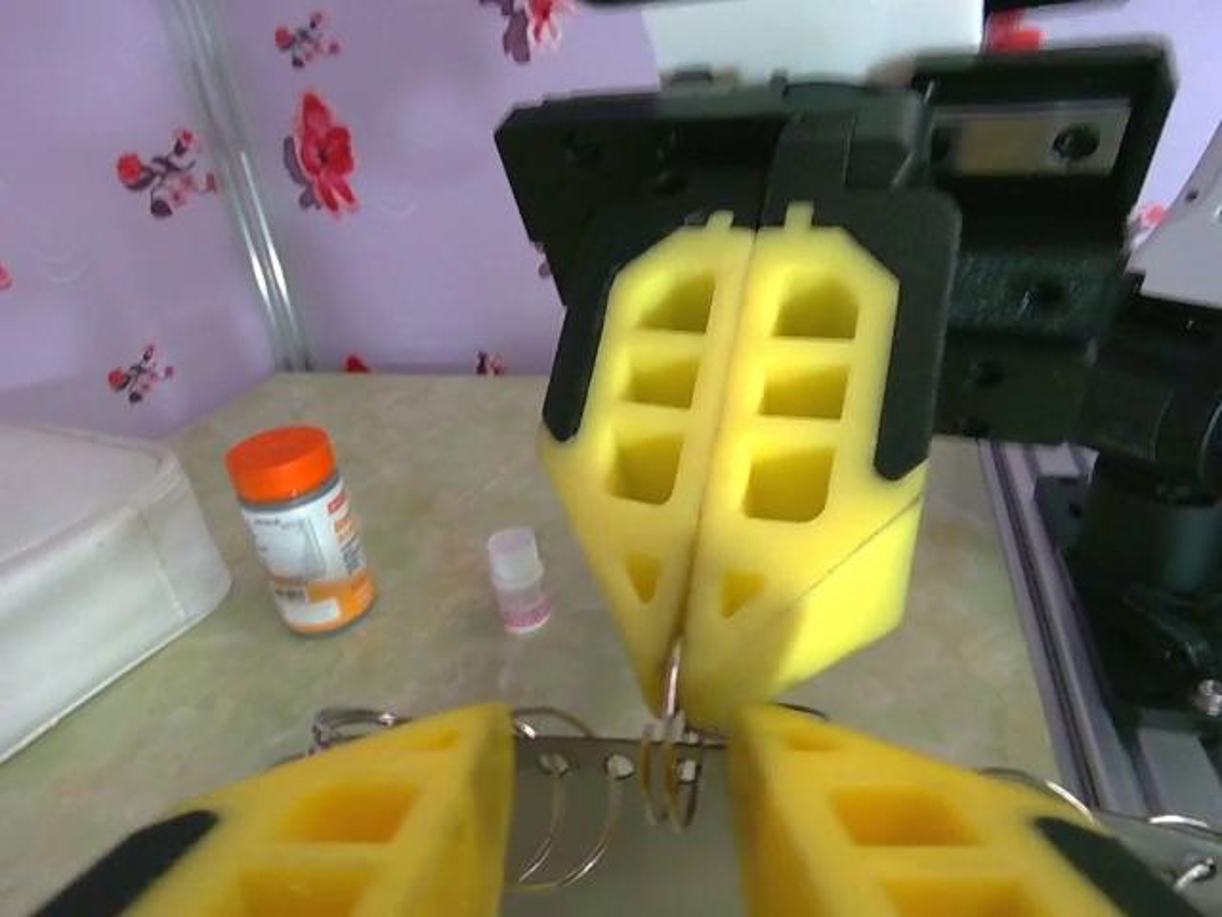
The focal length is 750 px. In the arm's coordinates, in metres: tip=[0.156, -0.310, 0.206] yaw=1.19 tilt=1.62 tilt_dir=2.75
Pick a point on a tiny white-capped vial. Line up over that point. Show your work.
Tiny white-capped vial: at (516, 579)
Going straight down, the gripper lands at: (619, 692)
Offset right in the picture: about -0.073 m
Offset up in the picture: about 0.250 m
Picture right, in the arm's axes = (cos(yaw), sin(yaw)) = (cos(1.19), sin(1.19)) = (0.372, 0.928)
Picture up, in the arm's axes = (-sin(yaw), cos(yaw)) = (-0.928, 0.372)
Move = offset right * picture right + offset up * picture up = -0.073 * (0.372, 0.928) + 0.250 * (-0.928, 0.372) = (-0.259, 0.025) m
New position = tip + move = (0.156, -0.310) + (-0.259, 0.025) = (-0.103, -0.285) m
Distance to move = sqrt((-0.259)^2 + 0.025^2) = 0.260 m
Lined up already (within 0.02 m)? 0.260 >= 0.02, so no
